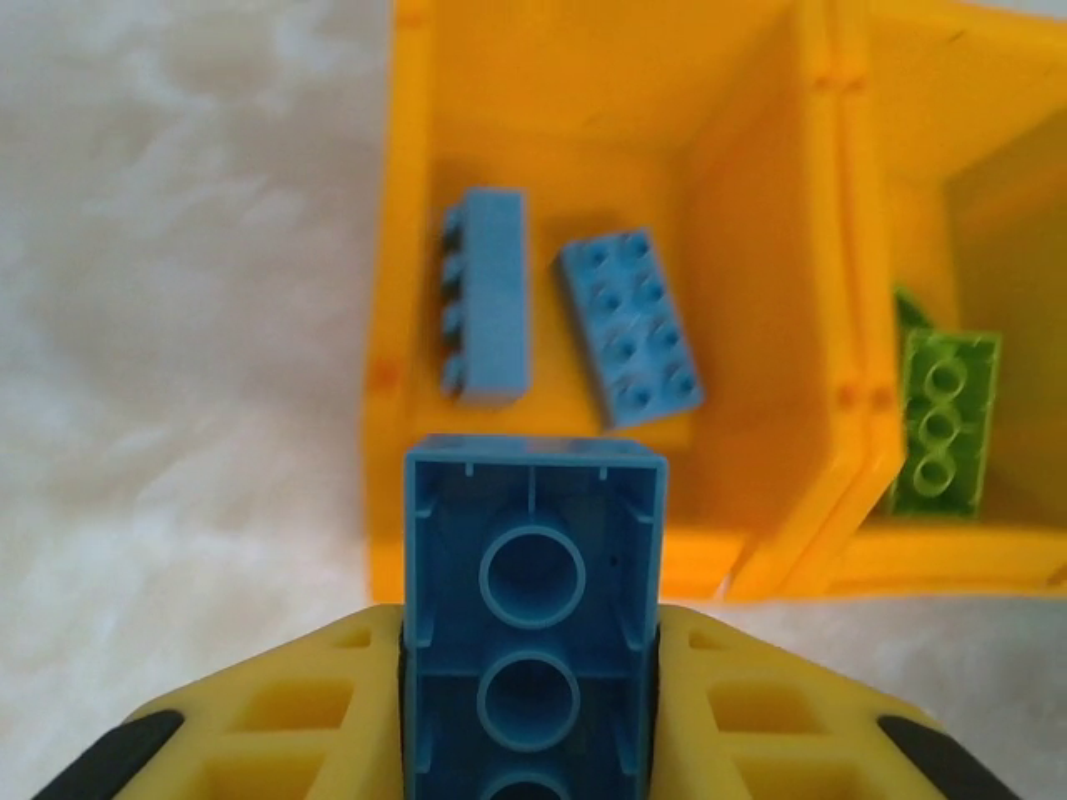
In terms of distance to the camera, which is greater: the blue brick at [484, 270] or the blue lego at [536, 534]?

blue brick

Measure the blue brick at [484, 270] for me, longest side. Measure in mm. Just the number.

66

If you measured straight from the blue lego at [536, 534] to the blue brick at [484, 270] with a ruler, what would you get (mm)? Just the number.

128

